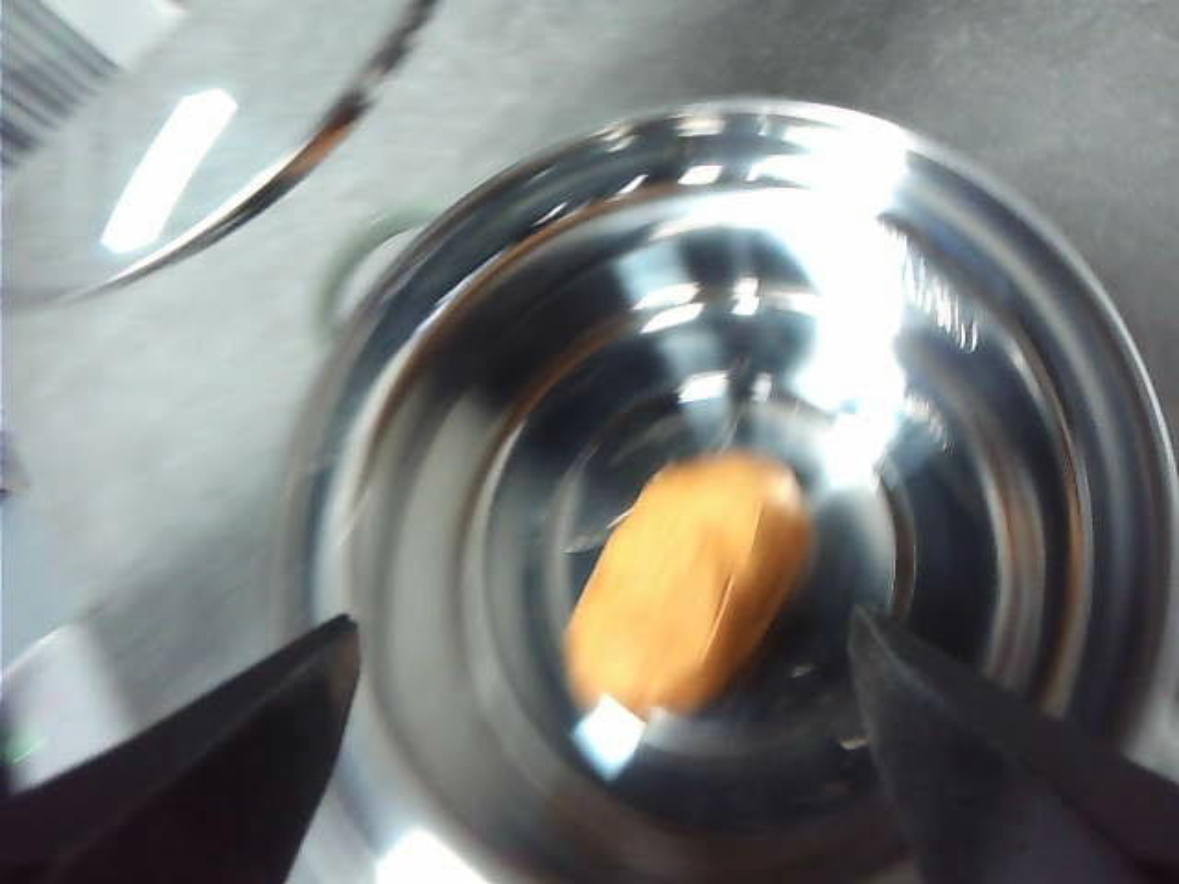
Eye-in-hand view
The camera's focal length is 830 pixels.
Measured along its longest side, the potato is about eighty-six millimetres.
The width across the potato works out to fifty-seven millimetres.
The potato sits two hundred forty millimetres from the camera.
